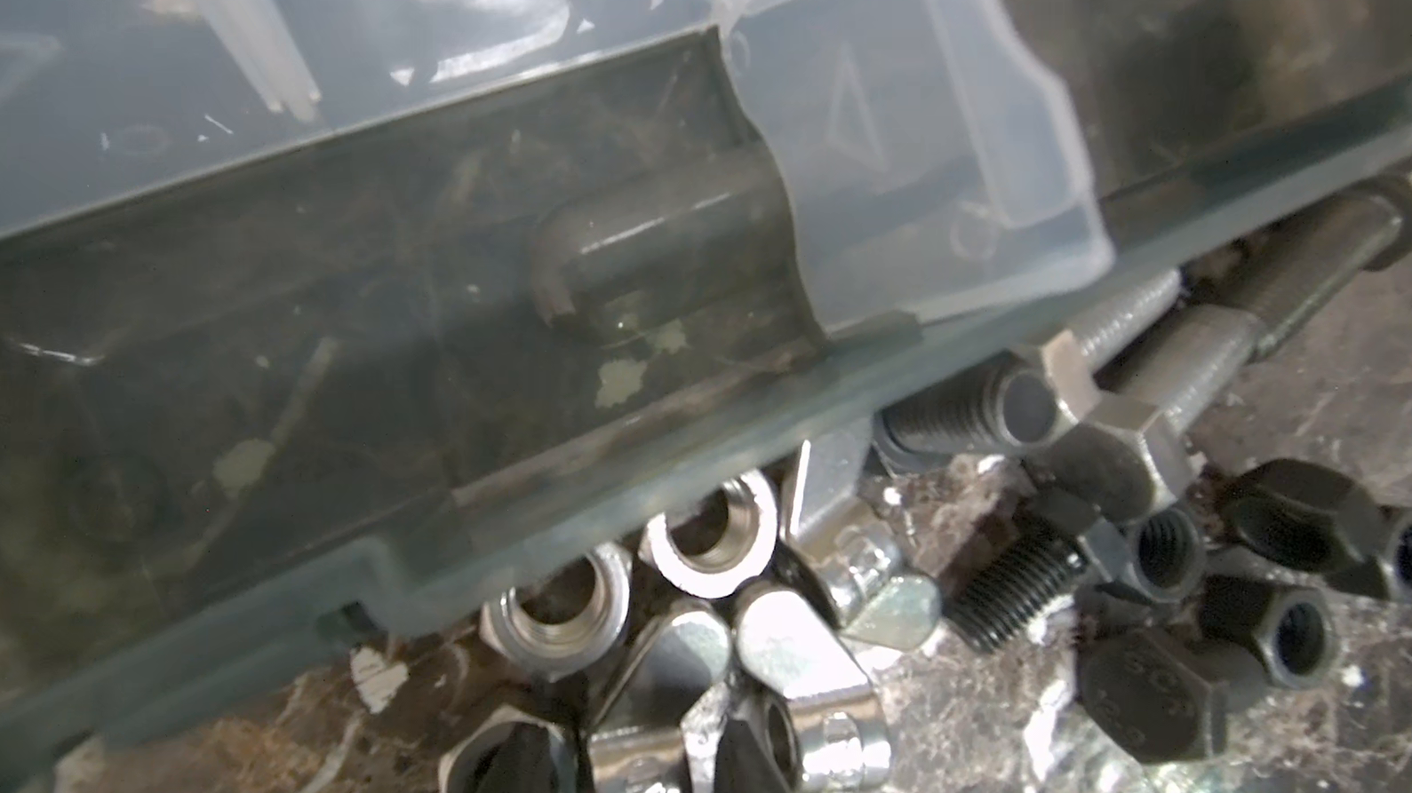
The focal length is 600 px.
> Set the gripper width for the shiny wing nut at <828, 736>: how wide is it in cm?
~1.7cm.
